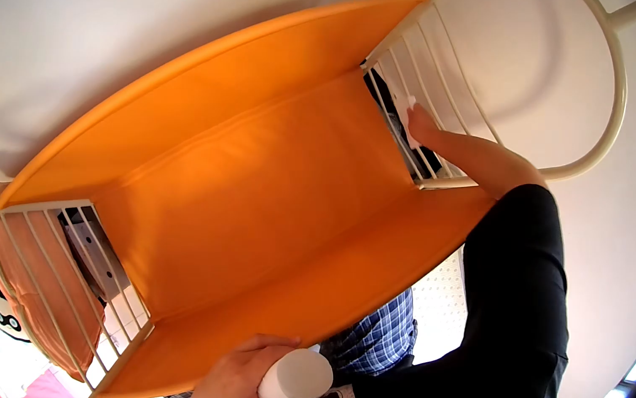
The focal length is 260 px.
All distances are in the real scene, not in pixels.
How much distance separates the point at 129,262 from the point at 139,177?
0.208 m

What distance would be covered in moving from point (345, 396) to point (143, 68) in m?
0.523

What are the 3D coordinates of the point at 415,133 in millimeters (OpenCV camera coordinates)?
(200, -128, 487)

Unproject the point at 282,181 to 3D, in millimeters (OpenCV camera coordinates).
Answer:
(-73, -37, 536)

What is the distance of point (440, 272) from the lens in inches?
24.49

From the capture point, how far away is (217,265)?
514mm

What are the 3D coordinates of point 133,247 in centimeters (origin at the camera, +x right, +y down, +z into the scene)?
(-42.5, 12.5, 48.5)

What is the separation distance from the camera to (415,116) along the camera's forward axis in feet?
1.643

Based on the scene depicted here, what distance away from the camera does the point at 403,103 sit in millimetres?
525

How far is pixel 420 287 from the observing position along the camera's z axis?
0.599 metres

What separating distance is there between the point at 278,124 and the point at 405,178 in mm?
327

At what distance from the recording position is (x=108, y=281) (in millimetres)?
493

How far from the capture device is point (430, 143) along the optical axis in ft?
1.475

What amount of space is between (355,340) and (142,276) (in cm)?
47.9

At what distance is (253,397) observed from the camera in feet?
0.613

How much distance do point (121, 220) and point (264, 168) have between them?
37.3 centimetres

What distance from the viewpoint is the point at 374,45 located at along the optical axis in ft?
1.538
